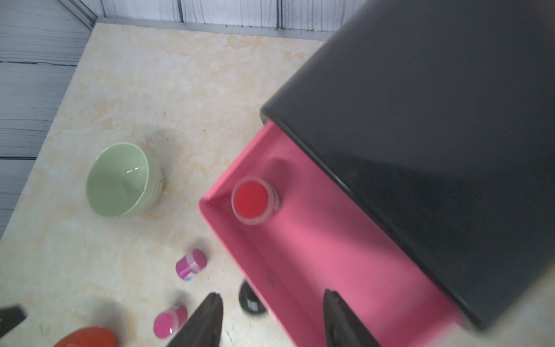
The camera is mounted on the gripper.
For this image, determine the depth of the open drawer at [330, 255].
163 mm

